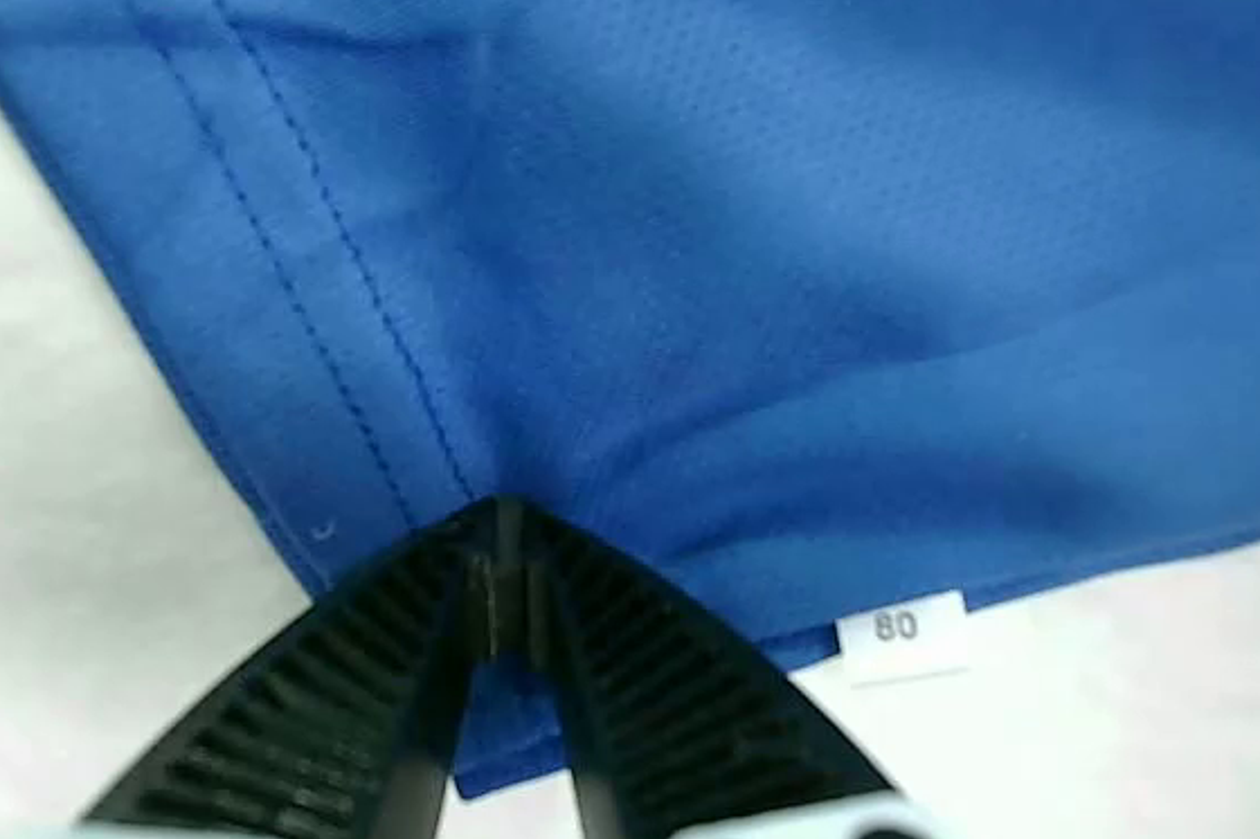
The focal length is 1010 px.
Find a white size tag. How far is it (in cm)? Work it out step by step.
Location: (914, 637)
Opposite edges: (844, 655), (965, 628)
Apparent size = √((965 - 844)² + (655 - 628)²) = 124 px
Real size ≈ 1.6 cm
Distance = focal length · real size / apparent size = 1010 · 1.6 / 124 = 13.0 cm
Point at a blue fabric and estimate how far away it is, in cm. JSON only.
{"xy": [799, 214], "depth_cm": 11.6}
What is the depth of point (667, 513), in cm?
12.8
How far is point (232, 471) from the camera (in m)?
0.121
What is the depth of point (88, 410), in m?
0.117
